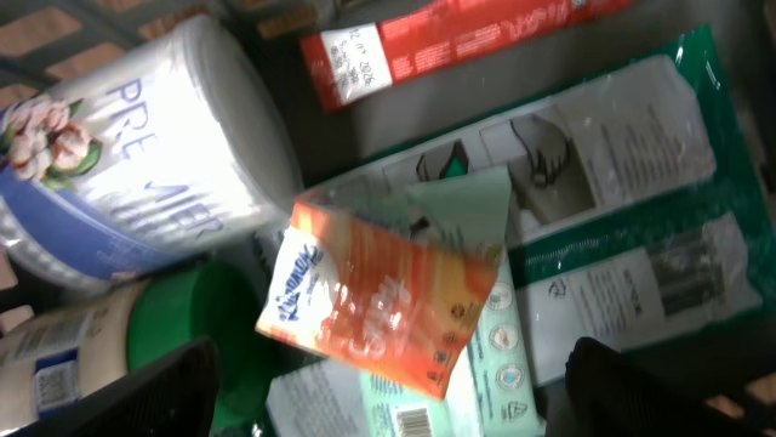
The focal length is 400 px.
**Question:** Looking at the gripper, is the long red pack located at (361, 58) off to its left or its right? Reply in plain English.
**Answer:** Hmm, left.

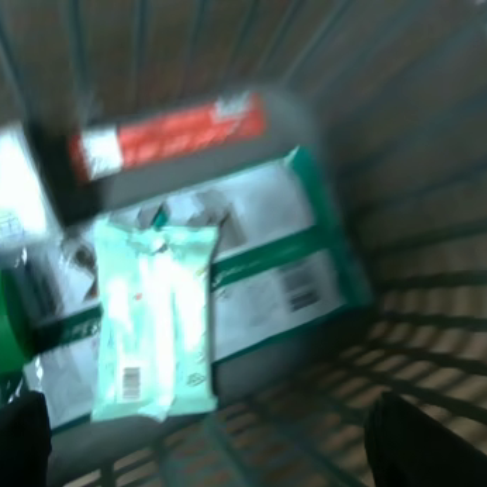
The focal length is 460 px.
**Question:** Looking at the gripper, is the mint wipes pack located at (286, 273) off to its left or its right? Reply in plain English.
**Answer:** Hmm, right.

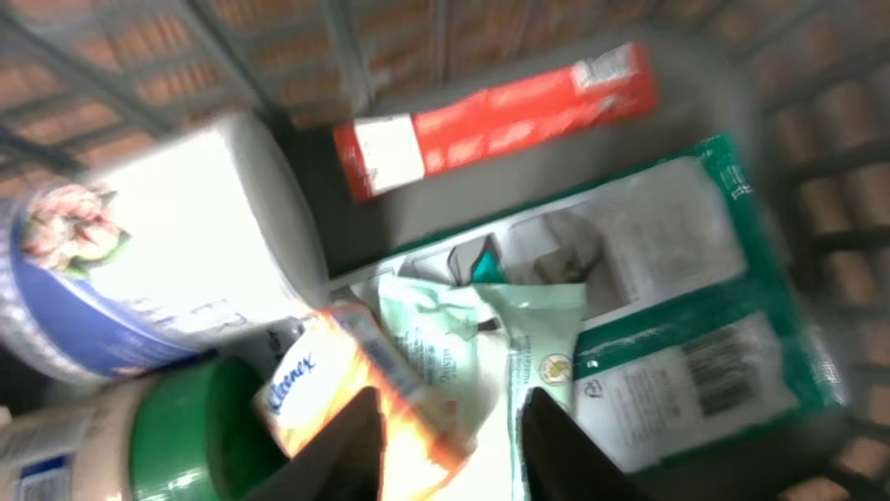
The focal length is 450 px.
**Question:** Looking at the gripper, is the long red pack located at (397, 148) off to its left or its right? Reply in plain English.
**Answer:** Hmm, left.

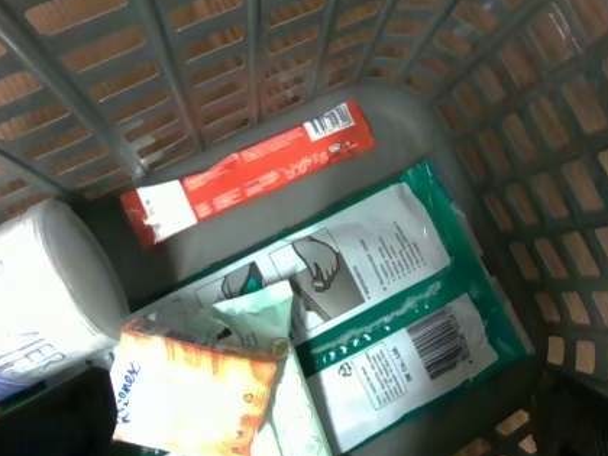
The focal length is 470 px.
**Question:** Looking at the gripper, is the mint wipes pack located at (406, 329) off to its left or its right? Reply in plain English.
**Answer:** Hmm, right.

